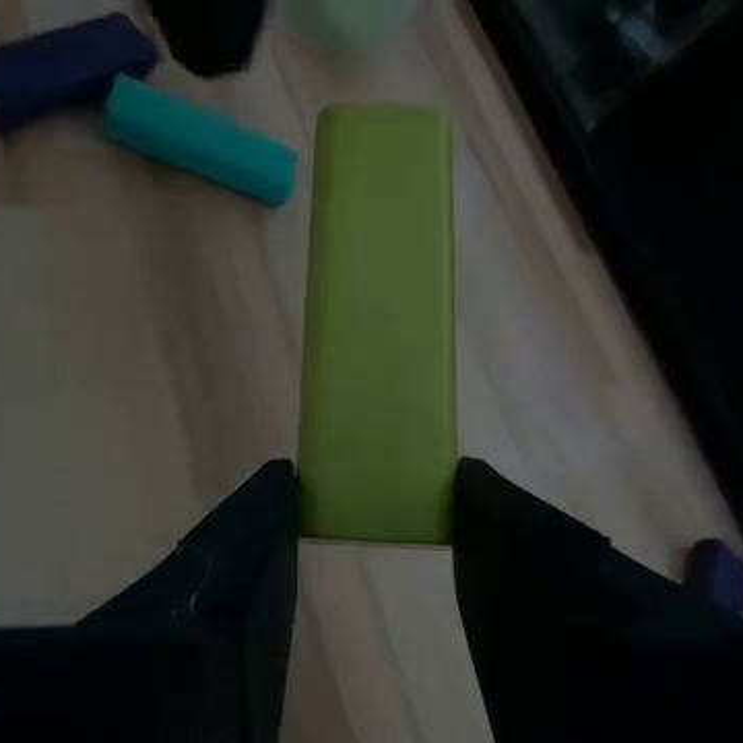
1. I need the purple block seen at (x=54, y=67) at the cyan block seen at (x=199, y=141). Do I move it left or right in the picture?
Right
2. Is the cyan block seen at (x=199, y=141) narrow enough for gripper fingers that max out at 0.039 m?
Yes
